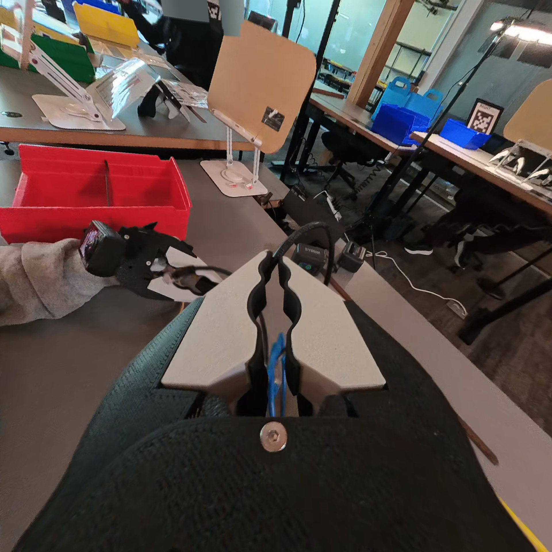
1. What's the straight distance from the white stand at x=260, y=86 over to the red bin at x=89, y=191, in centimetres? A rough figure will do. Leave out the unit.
50
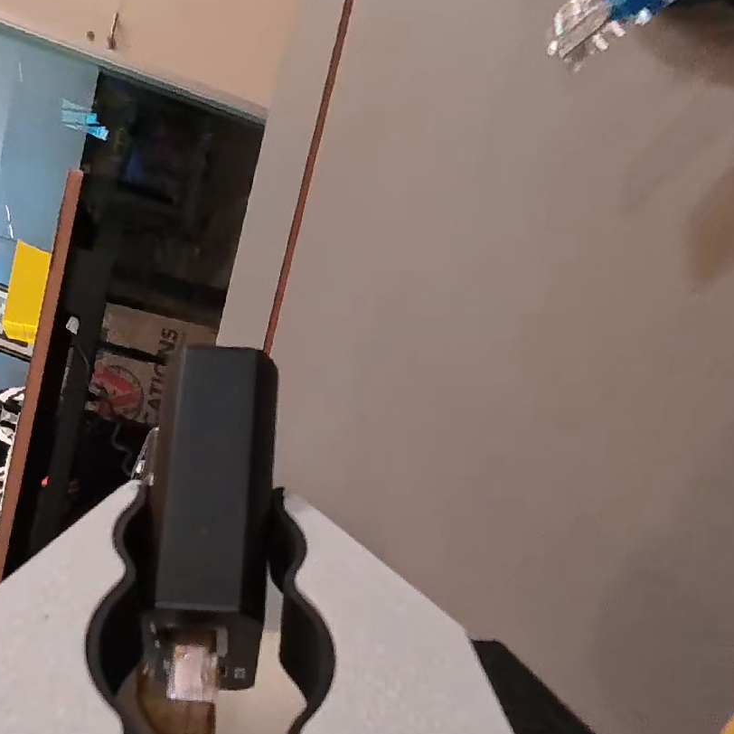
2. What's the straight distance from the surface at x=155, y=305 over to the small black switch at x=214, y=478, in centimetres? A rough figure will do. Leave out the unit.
406
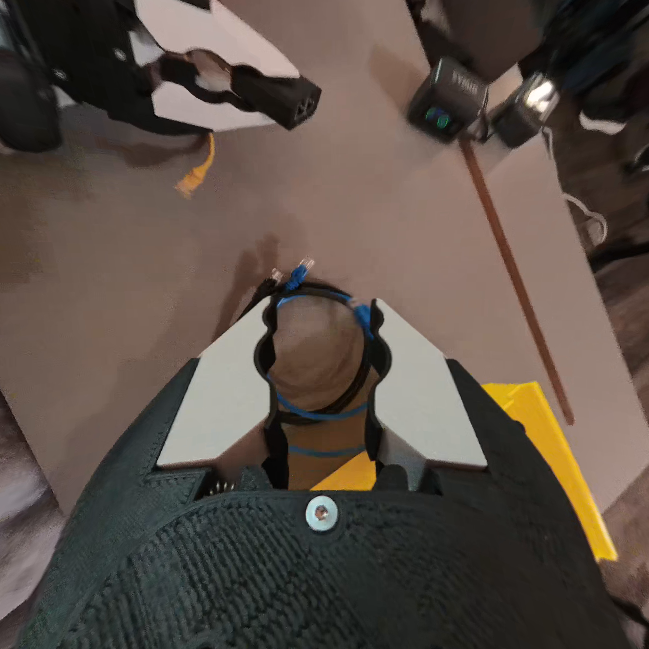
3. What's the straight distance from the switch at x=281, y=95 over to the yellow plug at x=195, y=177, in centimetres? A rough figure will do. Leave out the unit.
13
